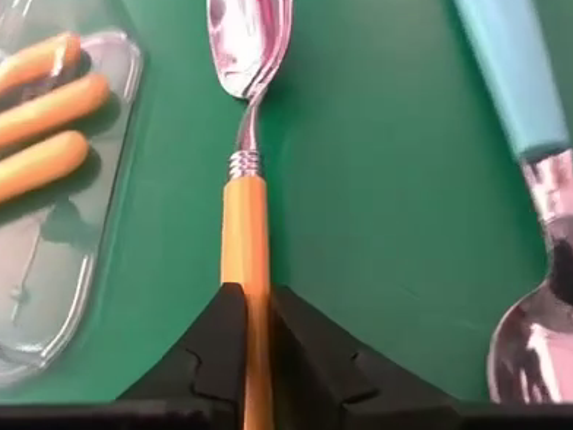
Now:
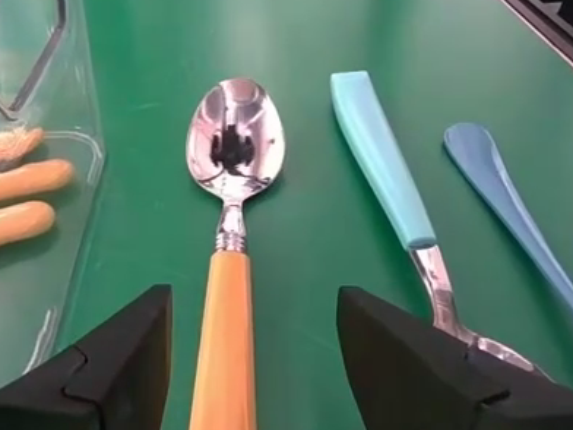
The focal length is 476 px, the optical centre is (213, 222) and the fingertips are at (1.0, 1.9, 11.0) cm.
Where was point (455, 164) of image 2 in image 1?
out of view
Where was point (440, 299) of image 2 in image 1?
[561, 231]
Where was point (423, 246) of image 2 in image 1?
[543, 155]
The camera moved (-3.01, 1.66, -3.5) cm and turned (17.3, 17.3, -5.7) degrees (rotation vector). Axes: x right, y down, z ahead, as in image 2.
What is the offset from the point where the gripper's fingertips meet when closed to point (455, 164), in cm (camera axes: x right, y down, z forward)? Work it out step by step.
In image 1: out of view, so can't triangulate
Estimated depth ~ 19.6 cm
Right of the camera = (x - centre x) * depth / focal length = (455 - 213) * 19.6 / 476 = 10.0 cm
Down from the camera = (y - centre y) * depth / focal length = (164 - 222) * 19.6 / 476 = -2.4 cm
From the fingertips = (right, down, depth) - fingertips = (10.0, -2.4, 19.6) - (1.0, 1.9, 11.0) = (9.0, -4.3, 8.6) cm
Between the fingers? no
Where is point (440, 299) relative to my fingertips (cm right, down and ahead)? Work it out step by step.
In image 1: (561, 231)
Lens distortion: small
Without the rotation = (561, 231) rotated by (-17.3, -17.3, 5.7) degrees = (379, 393)
Disparity in y = 393 - 299 = 94 px
Pixels from centre = 393 - 222 = 171 px
Depth = (focal length * move down - pixels from centre * move ahead) / disparity = (476 * 1.66 - 171 * (-3.5)) / 94 = (790.16 - (-598.5)) / 94 = 1388.66 / 94 = 14.8 cm
Right of the camera = (x - centre x) * depth / focal length = (440 - 213) * 14.8 / 476 = 7.1 cm
Down from the camera = (y - centre y) * depth / focal length = (299 - 222) * 14.8 / 476 = 2.4 cm
From the fingertips = (right, down, depth) - fingertips = (7.1, 2.4, 14.8) - (1.0, 1.9, 11.0) = (6.1, 0.5, 3.8) cm
Between the fingers? no
